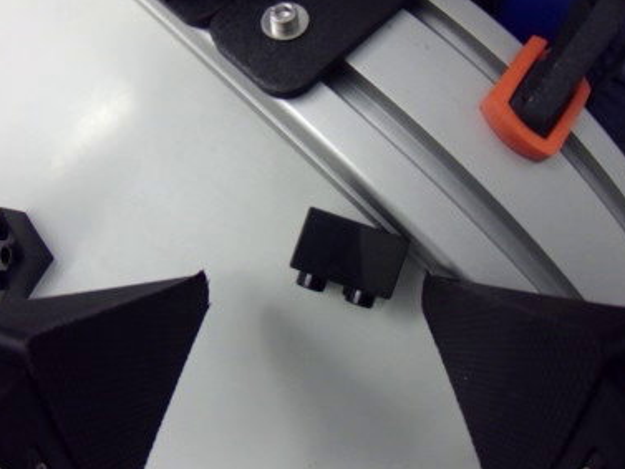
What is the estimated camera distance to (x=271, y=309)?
0.460 feet

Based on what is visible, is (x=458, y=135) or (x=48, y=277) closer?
(x=458, y=135)

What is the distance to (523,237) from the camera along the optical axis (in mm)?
106

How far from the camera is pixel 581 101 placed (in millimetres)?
92

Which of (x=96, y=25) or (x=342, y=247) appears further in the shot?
(x=96, y=25)

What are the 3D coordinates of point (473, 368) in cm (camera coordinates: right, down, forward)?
(3.7, 3.2, 7.8)

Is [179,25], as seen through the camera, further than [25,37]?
No

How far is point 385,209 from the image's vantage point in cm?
10.8

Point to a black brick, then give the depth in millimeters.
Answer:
[350, 261], 112 millimeters

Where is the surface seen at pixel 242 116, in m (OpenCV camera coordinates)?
(-0.028, -0.047, 0.145)

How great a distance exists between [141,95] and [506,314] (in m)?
0.160

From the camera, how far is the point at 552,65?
85 mm

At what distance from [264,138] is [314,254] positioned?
58 millimetres

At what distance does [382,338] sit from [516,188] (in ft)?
0.242

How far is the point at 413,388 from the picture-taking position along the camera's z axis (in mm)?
137

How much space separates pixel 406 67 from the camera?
10.4 centimetres

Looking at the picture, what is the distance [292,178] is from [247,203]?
0.78 inches

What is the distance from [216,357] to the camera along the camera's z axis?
0.139m
